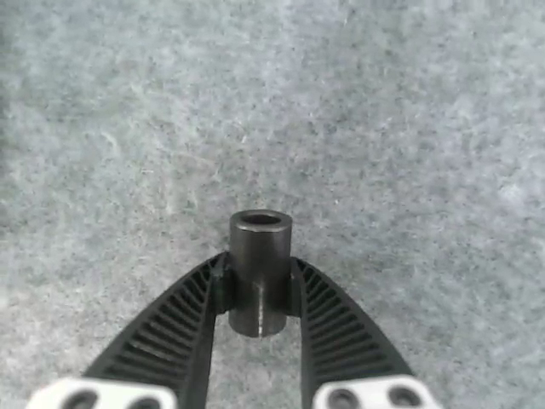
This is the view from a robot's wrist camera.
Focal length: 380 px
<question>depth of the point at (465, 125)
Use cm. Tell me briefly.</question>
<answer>From the viewpoint of this photo, the point at (465, 125) is 14.1 cm away.</answer>
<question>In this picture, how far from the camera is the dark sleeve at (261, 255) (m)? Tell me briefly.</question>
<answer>The camera sees the dark sleeve at (261, 255) at a depth of 0.115 m.</answer>
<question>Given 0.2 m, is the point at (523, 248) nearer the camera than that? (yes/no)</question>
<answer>Yes.</answer>
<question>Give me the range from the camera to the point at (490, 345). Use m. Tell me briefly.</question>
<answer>Seen from the camera, the point at (490, 345) lies at a depth of 0.137 m.</answer>
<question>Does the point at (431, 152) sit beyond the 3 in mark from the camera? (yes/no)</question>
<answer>Yes.</answer>
